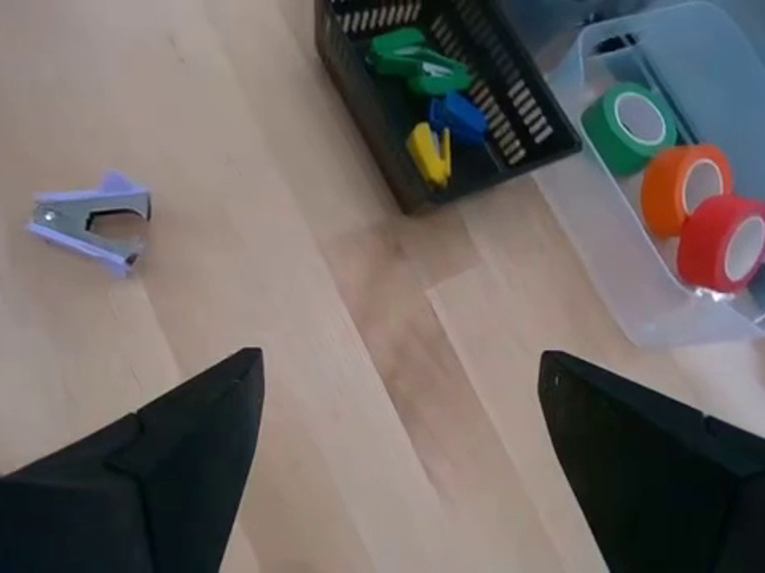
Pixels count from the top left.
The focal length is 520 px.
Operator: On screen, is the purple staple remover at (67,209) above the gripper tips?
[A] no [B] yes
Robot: [B] yes
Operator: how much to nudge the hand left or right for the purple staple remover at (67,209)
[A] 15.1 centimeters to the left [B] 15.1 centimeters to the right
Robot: [A] 15.1 centimeters to the left
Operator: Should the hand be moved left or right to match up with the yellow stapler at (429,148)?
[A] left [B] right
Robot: [B] right
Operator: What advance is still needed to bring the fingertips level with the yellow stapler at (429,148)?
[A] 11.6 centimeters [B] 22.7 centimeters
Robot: [B] 22.7 centimeters
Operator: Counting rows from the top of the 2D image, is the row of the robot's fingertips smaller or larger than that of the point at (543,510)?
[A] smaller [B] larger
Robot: [A] smaller
